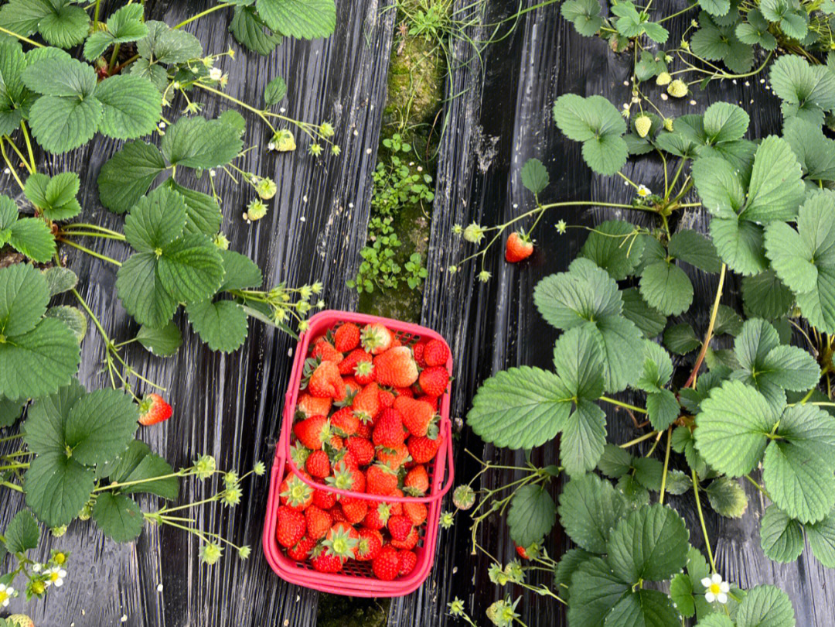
(1) how long is the pile of strawberries
Solution: 245 millimeters
(2) What's the minimum gripper opening that fits around the pile of strawberries?
Solution: 138 millimeters
(3) need width of the red plastic basket
Solution: 174 millimeters
(4) will need to grip the green strawberry leaf seen at (734, 428), how wide is it
Solution: 69 millimeters
(5) What is the longest measurement of the red plastic basket?
Solution: 270 millimeters
(6) depth from camera for the red plastic basket
Solution: 672 millimeters
(7) Which of these two is further from the camera: the green strawberry leaf seen at (734, 428), the pile of strawberries?
Solution: the pile of strawberries
